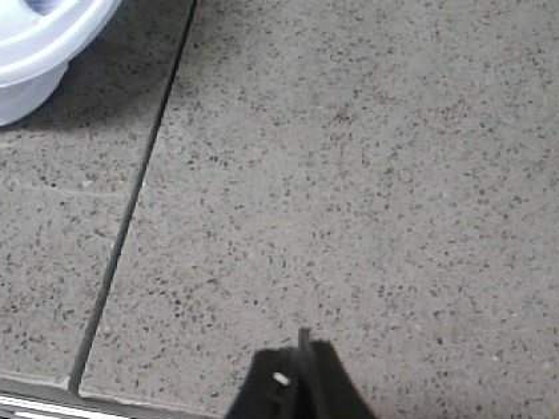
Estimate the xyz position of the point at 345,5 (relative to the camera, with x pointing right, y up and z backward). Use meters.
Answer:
(0.034, 0.105, -0.341)

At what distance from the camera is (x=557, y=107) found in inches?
12.31

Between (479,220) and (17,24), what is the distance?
0.664 ft

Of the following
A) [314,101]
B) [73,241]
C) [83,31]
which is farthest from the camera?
[314,101]

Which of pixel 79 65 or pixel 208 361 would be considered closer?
pixel 208 361

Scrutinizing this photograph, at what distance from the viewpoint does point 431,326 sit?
265 millimetres

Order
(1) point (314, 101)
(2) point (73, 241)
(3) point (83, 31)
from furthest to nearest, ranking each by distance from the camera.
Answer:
(1) point (314, 101) → (2) point (73, 241) → (3) point (83, 31)

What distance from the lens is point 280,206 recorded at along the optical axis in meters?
0.290

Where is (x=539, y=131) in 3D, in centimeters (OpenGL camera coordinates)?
(12.1, 3.7, -30.7)

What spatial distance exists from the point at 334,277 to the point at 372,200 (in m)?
0.041

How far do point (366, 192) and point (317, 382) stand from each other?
202 mm

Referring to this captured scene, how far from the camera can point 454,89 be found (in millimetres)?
317

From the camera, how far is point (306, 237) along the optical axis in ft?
0.929

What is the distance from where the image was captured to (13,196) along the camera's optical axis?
0.959 feet

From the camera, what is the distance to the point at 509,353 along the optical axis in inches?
10.24

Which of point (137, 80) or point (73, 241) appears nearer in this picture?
point (73, 241)

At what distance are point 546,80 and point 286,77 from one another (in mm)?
126

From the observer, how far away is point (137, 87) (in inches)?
12.54

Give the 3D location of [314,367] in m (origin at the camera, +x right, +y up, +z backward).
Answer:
(0.005, -0.025, -0.102)

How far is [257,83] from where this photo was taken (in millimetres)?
319

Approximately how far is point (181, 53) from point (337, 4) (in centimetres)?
8.5

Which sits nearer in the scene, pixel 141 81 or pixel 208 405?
pixel 208 405

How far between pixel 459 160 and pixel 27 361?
0.668 ft
